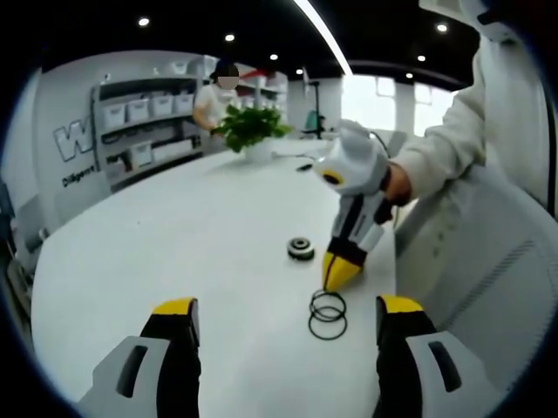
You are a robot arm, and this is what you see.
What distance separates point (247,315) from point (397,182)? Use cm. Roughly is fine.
24
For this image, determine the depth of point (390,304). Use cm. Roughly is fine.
9
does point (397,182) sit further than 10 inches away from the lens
No.
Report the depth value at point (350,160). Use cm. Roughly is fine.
19
